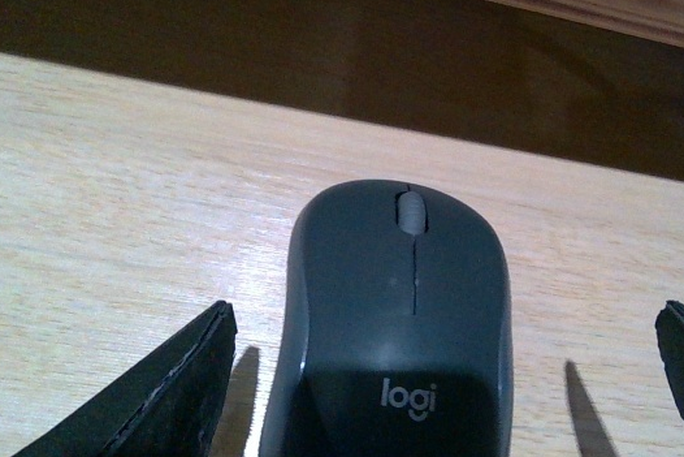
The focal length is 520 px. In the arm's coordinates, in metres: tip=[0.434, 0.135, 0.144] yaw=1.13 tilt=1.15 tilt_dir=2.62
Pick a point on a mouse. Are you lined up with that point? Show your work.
Mouse: at (397, 328)
Going straight down, the gripper lands at: (429, 337)
Gap right in the image ~ -0.006 m
Gap up in the image ~ 0.001 m
Image right, in the arm's axes = (cos(yaw), sin(yaw)) = (cos(1.13), sin(1.13)) = (0.427, 0.904)
Image up, in the arm's axes = (-sin(yaw), cos(yaw)) = (-0.904, 0.427)
Move = gap right * image right + gap up * image up = -0.006 * (0.427, 0.904) + 0.001 * (-0.904, 0.427) = (-0.003, -0.005) m
New position = tip + move = (0.434, 0.135) + (-0.003, -0.005) = (0.431, 0.130) m
Length of the move = sqrt((-0.003)**2 + (-0.005)**2) = 0.006 m
Lined up (within 0.02 m)? 0.006 < 0.02, so yes
